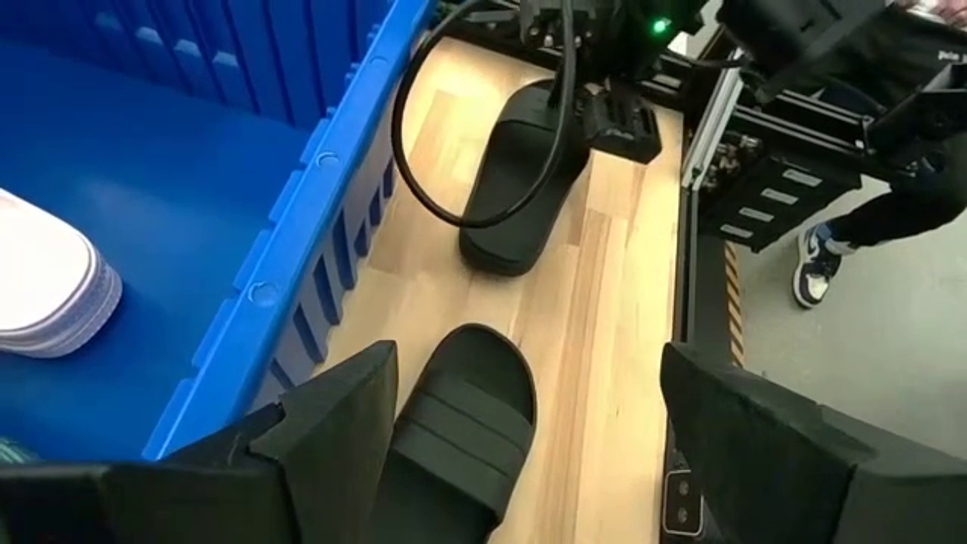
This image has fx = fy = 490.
Question: What vertical correction in the tool frame aligns the tool tip with the black slide at column 469, row 417? Reply in plain English.
Answer: Relative to where the jaws point in the wrist view, the black slide at column 469, row 417 is 0.140 metres down.

Question: Tell me the sideways offset of the black slide at column 469, row 417 relative to the end effector. Reply in plain English.
Answer: Compared with the fingertips, the black slide at column 469, row 417 sits off to the side by 0.023 metres to the left.

Question: Would moving the gripper 0.076 metres in its pointing direction leave it still before the black slide at column 469, row 417?
Answer: yes

